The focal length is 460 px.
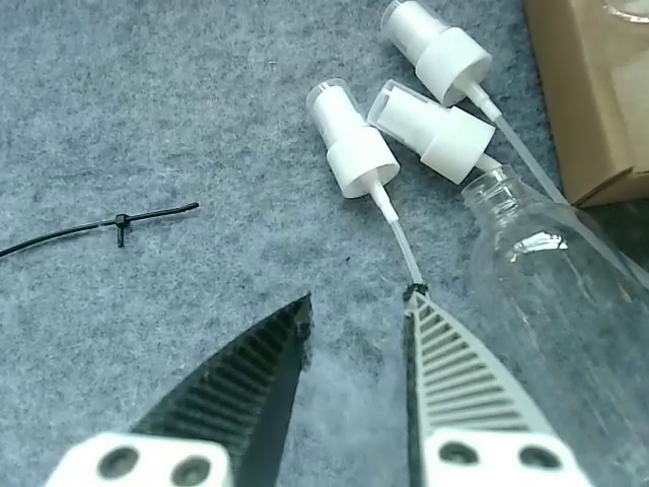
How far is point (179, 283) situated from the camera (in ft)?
0.621

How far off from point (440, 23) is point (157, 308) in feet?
0.511

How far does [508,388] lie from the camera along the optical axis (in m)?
0.096

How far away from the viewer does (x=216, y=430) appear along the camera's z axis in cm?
8.6

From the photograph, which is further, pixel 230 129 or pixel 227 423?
pixel 230 129

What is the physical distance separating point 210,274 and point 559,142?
140mm

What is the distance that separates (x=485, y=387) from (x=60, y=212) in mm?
191

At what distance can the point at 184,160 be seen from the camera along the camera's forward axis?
197 mm

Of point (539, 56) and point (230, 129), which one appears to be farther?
point (230, 129)

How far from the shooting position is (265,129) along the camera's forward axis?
0.192 metres

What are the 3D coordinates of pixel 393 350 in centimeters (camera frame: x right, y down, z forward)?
(2.6, 4.0, 16.9)

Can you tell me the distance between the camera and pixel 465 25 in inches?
7.17

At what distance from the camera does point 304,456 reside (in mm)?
170

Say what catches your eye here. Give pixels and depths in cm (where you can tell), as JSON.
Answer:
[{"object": "box", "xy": [588, 90], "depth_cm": 13.2}, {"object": "black cable tie", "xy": [120, 220]}, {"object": "uncapped bottle", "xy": [536, 274], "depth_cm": 13.8}]

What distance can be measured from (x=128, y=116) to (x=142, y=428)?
16.1 cm

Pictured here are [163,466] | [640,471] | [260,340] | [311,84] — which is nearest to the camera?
[163,466]

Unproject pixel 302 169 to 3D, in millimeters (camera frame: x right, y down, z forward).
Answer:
(-8, -30, 186)

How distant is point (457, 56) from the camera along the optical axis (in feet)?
0.521
